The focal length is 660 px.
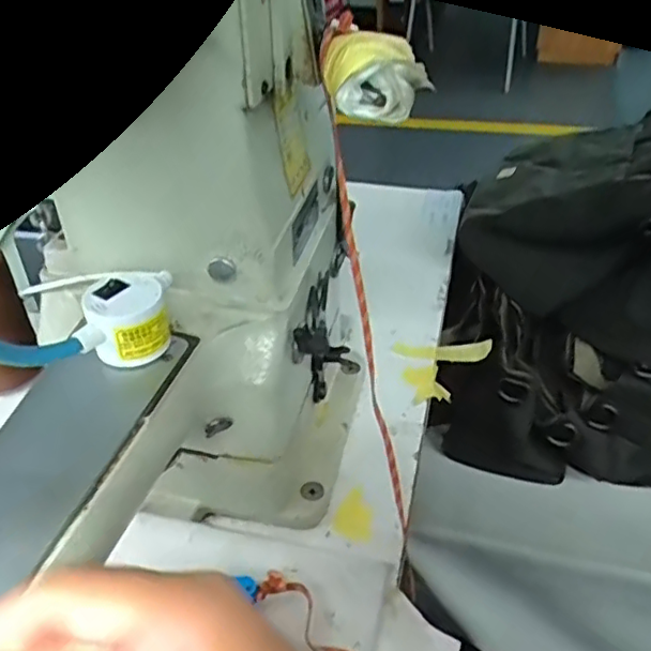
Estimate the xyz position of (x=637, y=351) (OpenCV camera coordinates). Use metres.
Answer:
(0.275, 0.023, 0.579)

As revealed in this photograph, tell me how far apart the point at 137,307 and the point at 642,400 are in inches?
18.60

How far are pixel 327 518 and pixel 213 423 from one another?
0.398 feet

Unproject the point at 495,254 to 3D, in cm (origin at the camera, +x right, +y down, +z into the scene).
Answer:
(15.2, -6.4, 58.9)

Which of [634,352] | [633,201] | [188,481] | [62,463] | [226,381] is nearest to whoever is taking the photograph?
[62,463]

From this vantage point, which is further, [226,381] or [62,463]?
[226,381]

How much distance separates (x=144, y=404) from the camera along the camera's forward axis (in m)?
0.294

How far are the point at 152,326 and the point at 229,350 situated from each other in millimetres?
47

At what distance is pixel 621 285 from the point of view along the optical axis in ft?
1.790

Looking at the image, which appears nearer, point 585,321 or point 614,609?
point 585,321

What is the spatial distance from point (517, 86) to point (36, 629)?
2620 mm

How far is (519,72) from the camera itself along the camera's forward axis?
2433mm

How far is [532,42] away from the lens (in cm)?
237.0

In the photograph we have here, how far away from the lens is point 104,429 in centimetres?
28.6

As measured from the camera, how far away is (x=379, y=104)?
10.64 inches

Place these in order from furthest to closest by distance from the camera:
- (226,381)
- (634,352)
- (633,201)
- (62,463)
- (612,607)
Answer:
(612,607) → (634,352) → (633,201) → (226,381) → (62,463)

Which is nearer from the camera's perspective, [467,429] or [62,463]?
[62,463]

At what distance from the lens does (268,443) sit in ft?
1.255

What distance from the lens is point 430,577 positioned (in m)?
0.675

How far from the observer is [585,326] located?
589mm

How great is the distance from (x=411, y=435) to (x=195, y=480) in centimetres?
16.2

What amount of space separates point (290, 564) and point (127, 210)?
0.217m

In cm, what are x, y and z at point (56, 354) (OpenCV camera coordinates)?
(-11.8, 1.3, 28.7)
